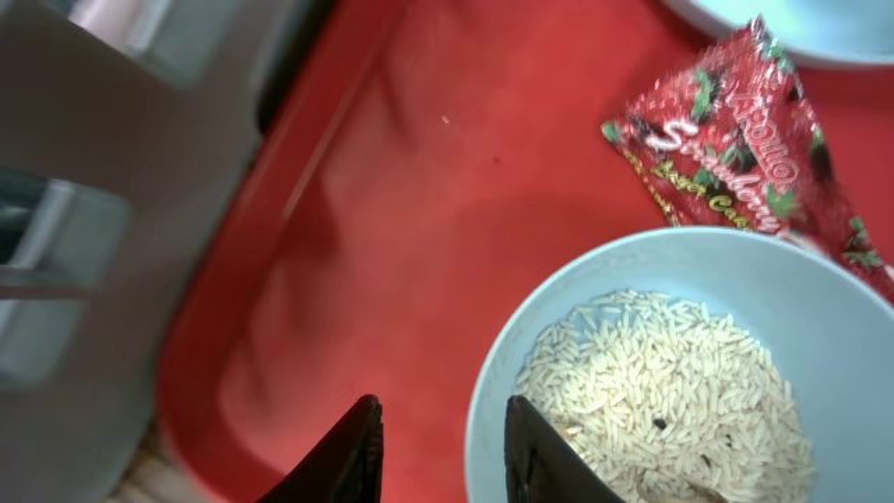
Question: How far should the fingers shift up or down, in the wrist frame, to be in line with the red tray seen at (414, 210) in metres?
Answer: up 0.013

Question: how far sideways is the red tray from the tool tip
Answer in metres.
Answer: left 0.011

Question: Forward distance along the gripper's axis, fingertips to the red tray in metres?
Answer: 0.091

